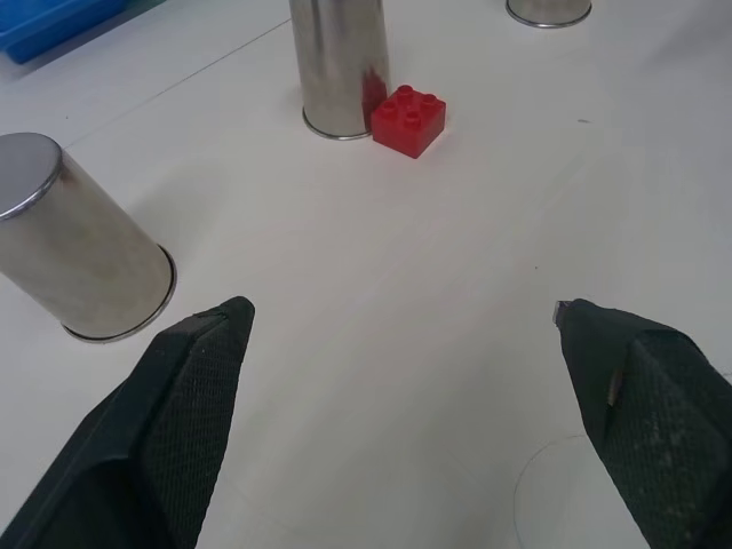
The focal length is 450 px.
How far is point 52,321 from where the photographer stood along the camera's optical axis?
22.3 cm

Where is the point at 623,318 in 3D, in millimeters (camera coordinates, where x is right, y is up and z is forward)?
(47, -8, 81)

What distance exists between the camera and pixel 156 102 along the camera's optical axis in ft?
1.00

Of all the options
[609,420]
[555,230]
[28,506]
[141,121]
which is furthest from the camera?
[141,121]

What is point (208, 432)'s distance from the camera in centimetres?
7.5

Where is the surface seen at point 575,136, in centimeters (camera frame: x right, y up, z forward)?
(11.9, 8.0, 25.4)

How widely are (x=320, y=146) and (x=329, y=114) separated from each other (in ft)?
0.06

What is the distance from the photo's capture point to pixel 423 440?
175mm

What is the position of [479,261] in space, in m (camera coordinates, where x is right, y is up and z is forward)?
(0.054, 0.008, 0.216)

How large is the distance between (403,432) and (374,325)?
0.05 meters

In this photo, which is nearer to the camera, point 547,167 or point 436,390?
point 436,390

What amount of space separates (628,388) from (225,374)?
0.07 meters

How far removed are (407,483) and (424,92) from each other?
228mm

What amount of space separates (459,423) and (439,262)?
0.253 ft

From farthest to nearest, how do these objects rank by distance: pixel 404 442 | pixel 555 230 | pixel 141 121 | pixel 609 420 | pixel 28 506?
pixel 141 121 → pixel 555 230 → pixel 404 442 → pixel 609 420 → pixel 28 506

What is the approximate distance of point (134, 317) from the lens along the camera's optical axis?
0.696 feet

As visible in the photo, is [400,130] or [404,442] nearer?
[404,442]

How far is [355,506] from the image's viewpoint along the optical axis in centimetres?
16.5

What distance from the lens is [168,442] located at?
62mm

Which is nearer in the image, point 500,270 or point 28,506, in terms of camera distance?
point 28,506

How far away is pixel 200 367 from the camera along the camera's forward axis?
73 millimetres

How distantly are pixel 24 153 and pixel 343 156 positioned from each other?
15.2cm

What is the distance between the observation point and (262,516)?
0.16 m
